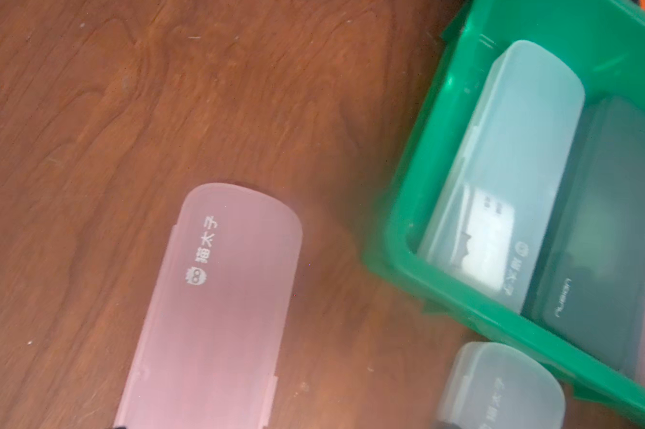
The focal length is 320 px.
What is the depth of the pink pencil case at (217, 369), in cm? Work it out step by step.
Physical size ≈ 7.6 cm
Endpoints: (137, 349), (275, 385)
Size in pixels = √((275 - 137)² + (385 - 349)²) = 143 px
Depth = focal length × physical size / size in pixels = 320 × 7.6 / 143 = 17.0 cm
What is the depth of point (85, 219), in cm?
19.2
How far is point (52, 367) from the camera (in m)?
0.177
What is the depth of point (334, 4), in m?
0.251
